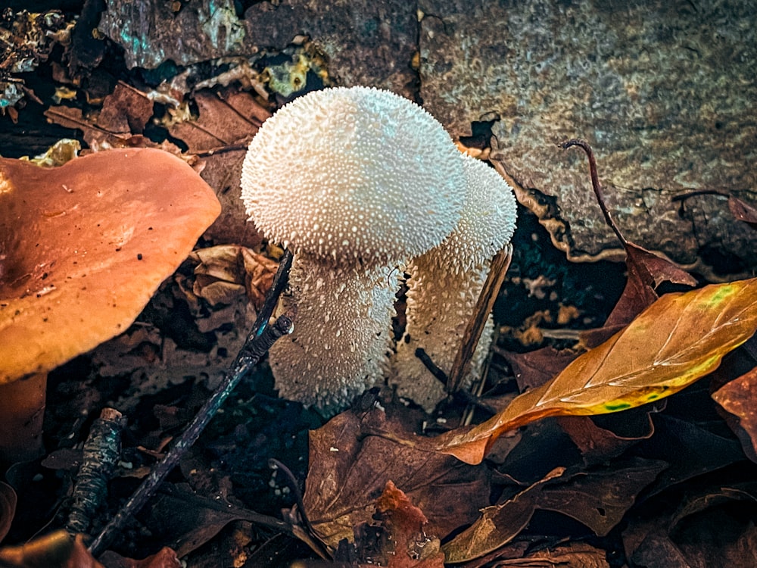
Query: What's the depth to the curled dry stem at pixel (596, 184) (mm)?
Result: around 162 mm
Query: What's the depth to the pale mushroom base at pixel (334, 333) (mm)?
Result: around 171 mm
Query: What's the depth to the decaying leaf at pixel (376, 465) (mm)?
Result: around 161 mm
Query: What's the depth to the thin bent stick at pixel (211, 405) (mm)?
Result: around 153 mm
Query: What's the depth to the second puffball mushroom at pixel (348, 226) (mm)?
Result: around 143 mm
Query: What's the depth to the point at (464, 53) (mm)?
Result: around 198 mm
